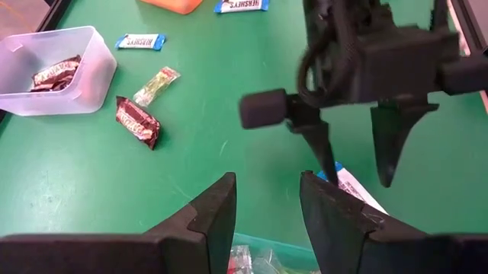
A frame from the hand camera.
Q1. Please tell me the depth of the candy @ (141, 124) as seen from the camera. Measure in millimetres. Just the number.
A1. 336

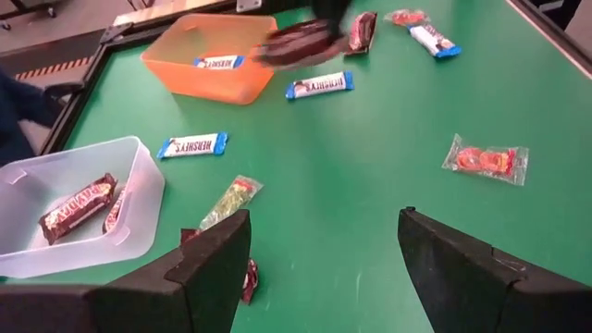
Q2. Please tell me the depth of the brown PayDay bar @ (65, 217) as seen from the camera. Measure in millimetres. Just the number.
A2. 344

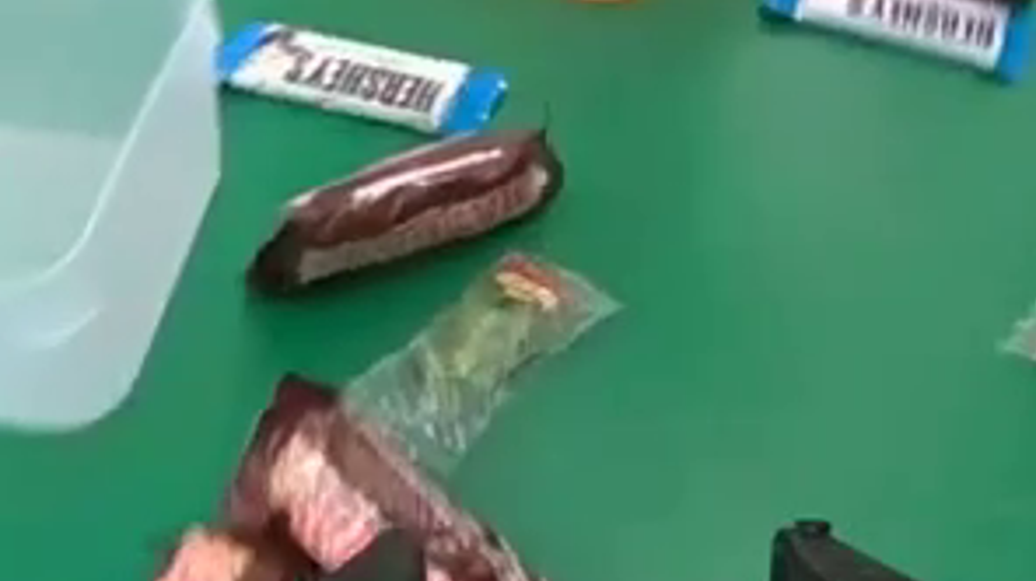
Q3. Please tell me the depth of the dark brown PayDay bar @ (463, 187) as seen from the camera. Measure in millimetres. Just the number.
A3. 313

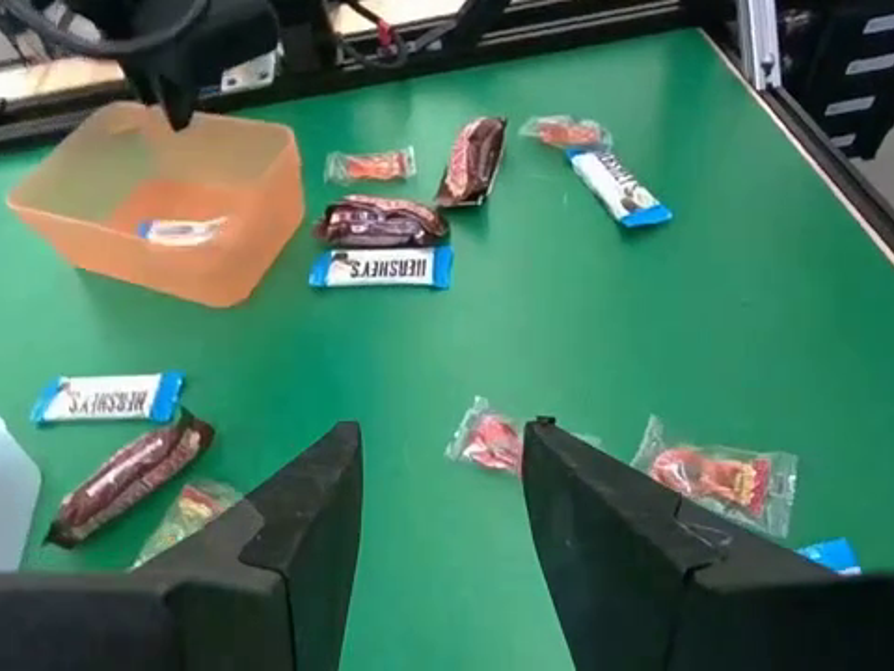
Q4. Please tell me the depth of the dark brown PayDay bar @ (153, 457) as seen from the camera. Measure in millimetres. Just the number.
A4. 318

